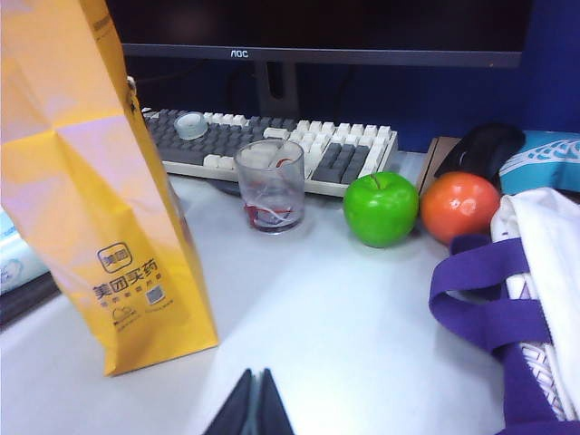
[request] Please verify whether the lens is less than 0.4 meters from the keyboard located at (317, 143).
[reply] No
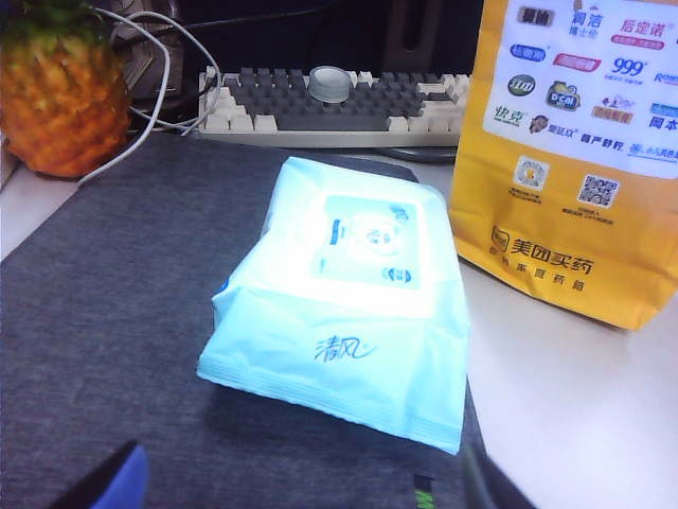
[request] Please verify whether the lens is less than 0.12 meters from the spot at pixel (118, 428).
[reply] No
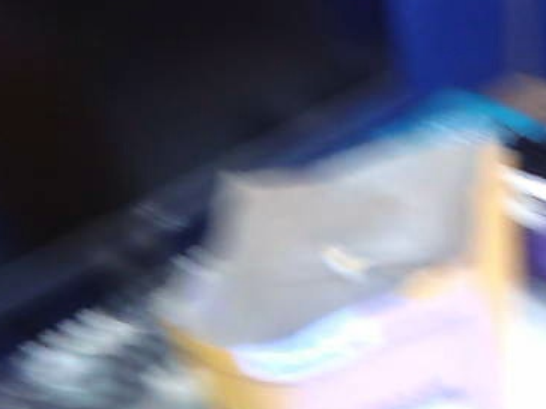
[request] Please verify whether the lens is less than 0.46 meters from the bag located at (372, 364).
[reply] Yes
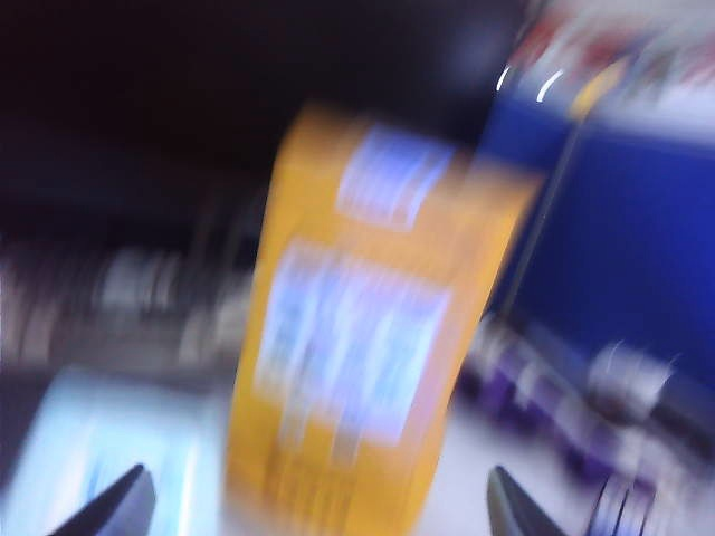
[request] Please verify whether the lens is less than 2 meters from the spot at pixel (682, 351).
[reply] Yes
